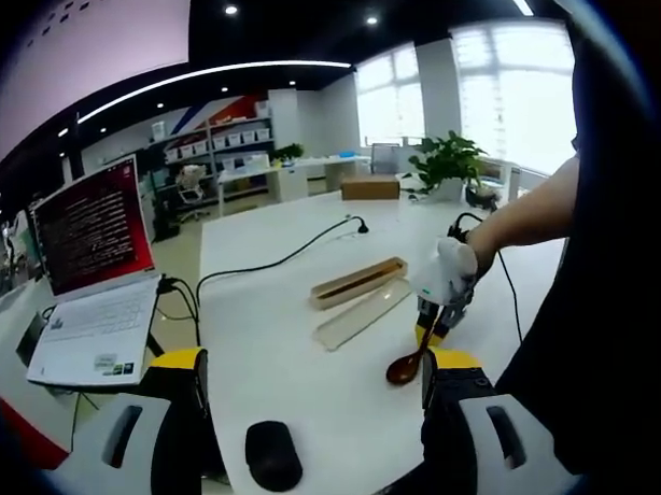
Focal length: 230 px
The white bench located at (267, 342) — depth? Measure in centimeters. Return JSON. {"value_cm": 36.9}
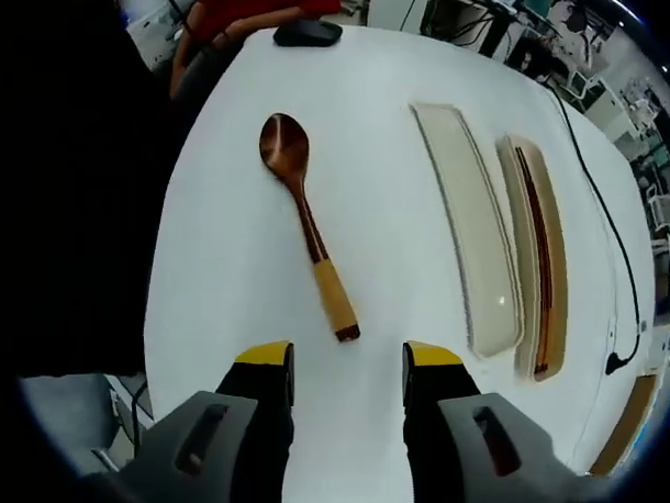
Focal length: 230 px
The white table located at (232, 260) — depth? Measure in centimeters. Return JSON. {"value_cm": 16.2}
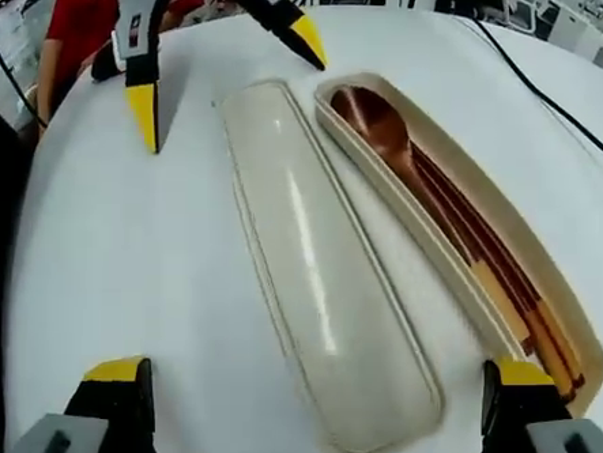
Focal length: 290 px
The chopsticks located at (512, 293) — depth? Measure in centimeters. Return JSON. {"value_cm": 11.0}
